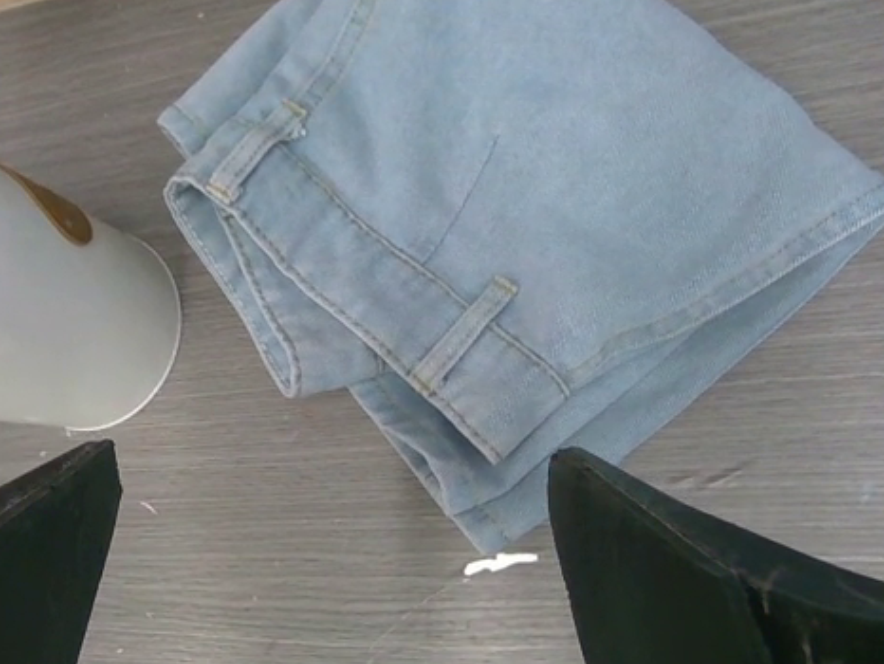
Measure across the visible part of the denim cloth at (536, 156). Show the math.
Physical size ≈ 22.1 cm
Opposite edges: (293, 396), (681, 15)
Size in the image = √((681 − 293)² + (396 − 15)²) = 544 px
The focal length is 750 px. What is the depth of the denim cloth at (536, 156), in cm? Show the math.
Depth = focal length × physical size ÷ size in the image = 750 × 22.1 ÷ 544 = 30.5 cm
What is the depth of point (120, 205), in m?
0.395
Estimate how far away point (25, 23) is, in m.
0.432
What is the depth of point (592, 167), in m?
0.301
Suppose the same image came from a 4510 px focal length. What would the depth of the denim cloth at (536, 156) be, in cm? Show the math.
Depth = focal length × physical size ÷ size in the image = 4510 × 22.1 ÷ 544 = 183.2 cm
